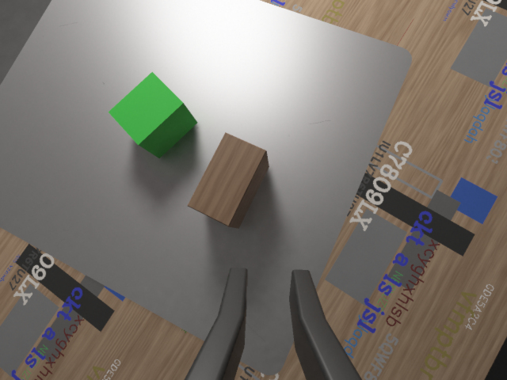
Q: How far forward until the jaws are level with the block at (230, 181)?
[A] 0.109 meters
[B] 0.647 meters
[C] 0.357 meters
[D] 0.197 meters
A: A
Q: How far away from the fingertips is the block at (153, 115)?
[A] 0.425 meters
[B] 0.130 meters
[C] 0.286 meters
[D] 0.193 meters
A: D
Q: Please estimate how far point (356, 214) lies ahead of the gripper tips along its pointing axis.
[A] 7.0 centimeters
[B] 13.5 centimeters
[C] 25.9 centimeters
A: B
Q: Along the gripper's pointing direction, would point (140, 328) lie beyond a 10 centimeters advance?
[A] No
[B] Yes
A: A
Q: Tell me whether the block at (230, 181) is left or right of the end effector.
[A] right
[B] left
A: B
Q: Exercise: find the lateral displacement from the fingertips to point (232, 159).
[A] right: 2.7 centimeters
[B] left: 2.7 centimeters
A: B
